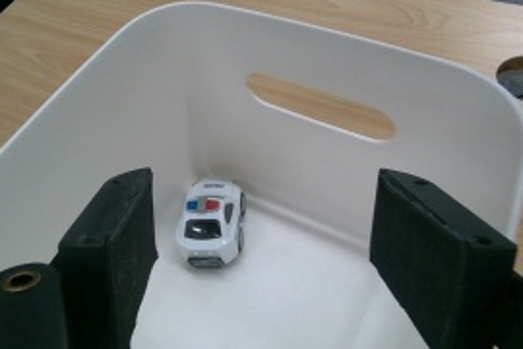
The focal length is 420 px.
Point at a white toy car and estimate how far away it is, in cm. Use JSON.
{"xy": [210, 227], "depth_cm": 26.1}
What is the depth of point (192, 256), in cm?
26.8
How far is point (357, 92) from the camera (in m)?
0.195
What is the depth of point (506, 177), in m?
0.148
